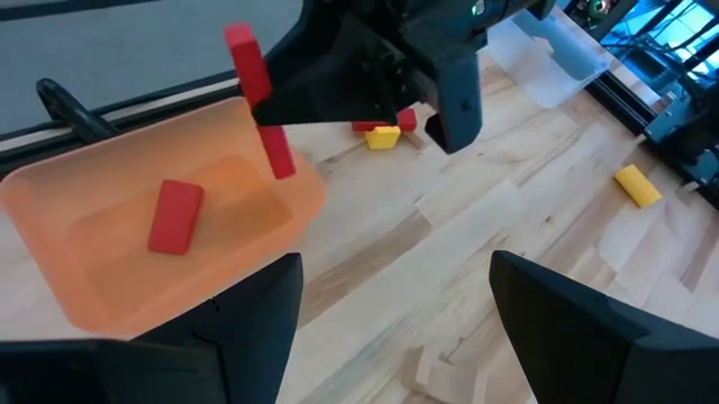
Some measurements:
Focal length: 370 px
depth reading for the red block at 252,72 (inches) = 7.9
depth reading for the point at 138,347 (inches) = 1.6
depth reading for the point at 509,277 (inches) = 3.7
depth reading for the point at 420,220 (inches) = 15.6
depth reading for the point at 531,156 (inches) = 20.1
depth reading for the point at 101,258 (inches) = 11.1
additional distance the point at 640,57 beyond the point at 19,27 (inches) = 38.7
